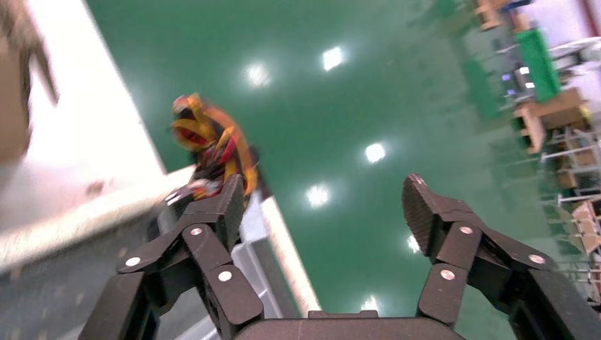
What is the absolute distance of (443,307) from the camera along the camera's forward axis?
74 mm

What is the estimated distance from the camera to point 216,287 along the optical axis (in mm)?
82

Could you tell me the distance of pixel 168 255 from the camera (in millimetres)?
100

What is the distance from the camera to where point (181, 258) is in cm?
9.9
